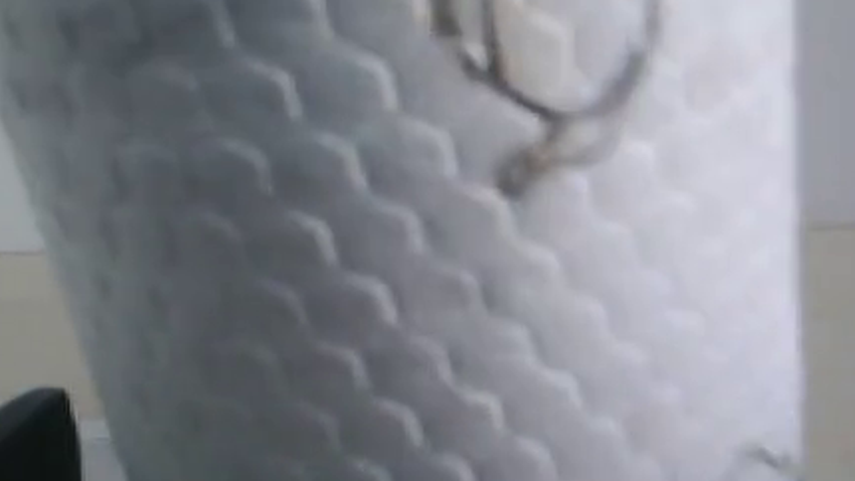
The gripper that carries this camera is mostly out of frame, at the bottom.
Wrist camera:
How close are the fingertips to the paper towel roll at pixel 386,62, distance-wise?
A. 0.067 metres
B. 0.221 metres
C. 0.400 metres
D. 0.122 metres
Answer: A
